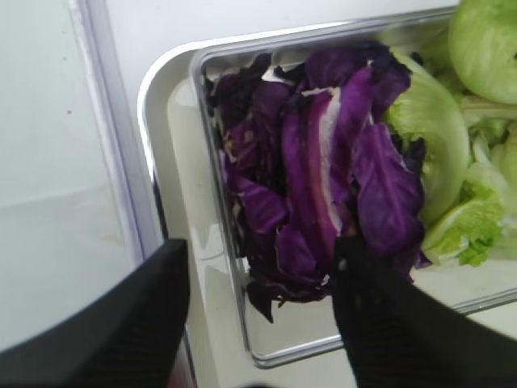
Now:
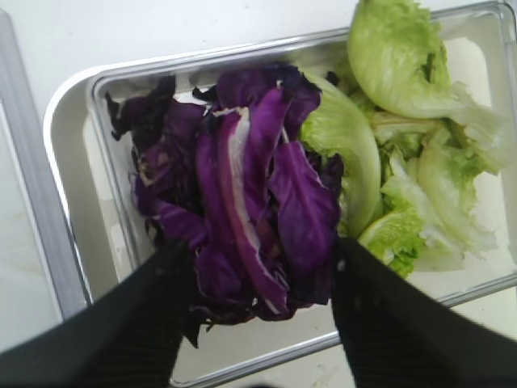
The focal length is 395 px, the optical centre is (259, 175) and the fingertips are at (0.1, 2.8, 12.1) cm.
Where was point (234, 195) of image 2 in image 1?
[321, 175]
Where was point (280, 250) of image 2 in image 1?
[357, 232]
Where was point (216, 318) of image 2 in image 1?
[289, 295]
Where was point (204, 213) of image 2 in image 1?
[286, 192]
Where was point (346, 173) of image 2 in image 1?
[428, 158]
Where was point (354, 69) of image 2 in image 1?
[452, 51]
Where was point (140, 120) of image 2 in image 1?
[230, 97]
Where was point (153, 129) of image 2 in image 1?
[242, 107]
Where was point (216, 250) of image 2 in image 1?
[295, 229]
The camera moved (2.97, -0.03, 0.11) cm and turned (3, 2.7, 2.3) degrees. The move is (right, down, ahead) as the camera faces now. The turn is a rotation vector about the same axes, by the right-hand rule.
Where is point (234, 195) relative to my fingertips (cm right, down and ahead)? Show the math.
In image 1: (321, 175)
Lens distortion: small
Corrected for the turn = (321, 175) rotated by (-3, -2.7, -2.3) degrees = (302, 194)
Parallax in x = 302 - 234 = 68 px
Pixels from centre = 302 - 259 = 43 px
Depth = (focal length · move right - pixels from centre · move ahead) / parallax = (395 · 2.97 - 43 · 0.11) / 68 = (1173.15 - 4.73) / 68 = 1168.42 / 68 = 17.2 cm
Right of the camera = (x - centre x) · depth / focal length = (234 - 259) · 17.2 / 395 = -1.1 cm
Down from the camera = (y - centre y) · depth / focal length = (195 - 175) · 17.2 / 395 = 0.9 cm
Offset = (right, down, depth) - fingertips = (-1.1, 0.9, 17.2) - (0.1, 2.8, 12.1) = (-1.2, -1.9, 5.1) cm
Would closing now pinch that exact spot? no
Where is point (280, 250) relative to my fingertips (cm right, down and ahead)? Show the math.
In image 1: (357, 232)
Lens distortion: small
Corrected for the turn = (357, 232) rotated by (-3, -2.7, -2.3) degrees = (341, 249)
Parallax in x = 341 - 280 = 61 px
Pixels from centre = 341 - 259 = 82 px
Depth = (focal length · move right - pixels from centre · move ahead) / parallax = (395 · 2.97 - 82 · 0.11) / 61 = (1173.15 - 9.02) / 61 = 1164.13 / 61 = 19.1 cm
Right of the camera = (x - centre x) · depth / focal length = (280 - 259) · 19.1 / 395 = 1.0 cm
Down from the camera = (y - centre y) · depth / focal length = (250 - 175) · 19.1 / 395 = 3.6 cm
Offset = (right, down, depth) - fingertips = (1.0, 3.6, 19.1) - (0.1, 2.8, 12.1) = (0.9, 0.8, 7.0) cm
Would closing now pinch that exact spot? no
